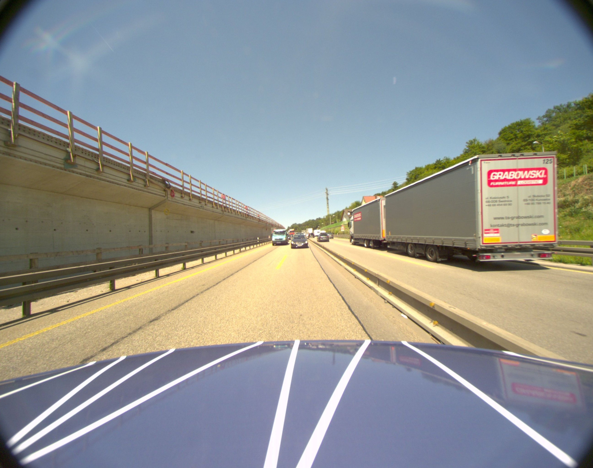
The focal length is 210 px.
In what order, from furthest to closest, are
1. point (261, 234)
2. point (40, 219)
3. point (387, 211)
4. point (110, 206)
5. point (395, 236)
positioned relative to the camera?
point (261, 234) → point (387, 211) → point (395, 236) → point (110, 206) → point (40, 219)

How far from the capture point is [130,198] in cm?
1107

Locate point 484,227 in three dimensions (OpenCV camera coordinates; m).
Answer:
(6.13, -0.29, 6.83)

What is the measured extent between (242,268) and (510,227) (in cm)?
1027

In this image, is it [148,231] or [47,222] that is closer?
[47,222]

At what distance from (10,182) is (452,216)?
15.5 meters

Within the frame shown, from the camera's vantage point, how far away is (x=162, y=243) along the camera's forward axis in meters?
14.2

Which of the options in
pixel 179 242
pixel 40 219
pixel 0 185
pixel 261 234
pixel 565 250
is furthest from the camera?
pixel 261 234

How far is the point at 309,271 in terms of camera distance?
9319mm

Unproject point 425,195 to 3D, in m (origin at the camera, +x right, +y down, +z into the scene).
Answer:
(6.09, -1.92, 9.90)

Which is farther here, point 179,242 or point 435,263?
point 179,242

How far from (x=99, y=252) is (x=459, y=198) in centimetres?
1428

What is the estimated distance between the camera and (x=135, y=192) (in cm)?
1085

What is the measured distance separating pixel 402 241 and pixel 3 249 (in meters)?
16.7

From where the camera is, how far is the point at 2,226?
6.74m

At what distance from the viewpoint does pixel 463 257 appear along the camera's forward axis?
26.6 feet

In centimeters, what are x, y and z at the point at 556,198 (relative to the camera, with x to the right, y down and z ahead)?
(717, -105, 578)

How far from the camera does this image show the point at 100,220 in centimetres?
1007

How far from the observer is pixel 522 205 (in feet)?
18.9

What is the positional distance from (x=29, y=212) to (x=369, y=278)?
1183cm

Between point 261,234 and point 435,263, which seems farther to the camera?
point 261,234

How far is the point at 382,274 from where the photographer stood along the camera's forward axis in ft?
26.8

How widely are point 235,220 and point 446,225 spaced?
24671 mm
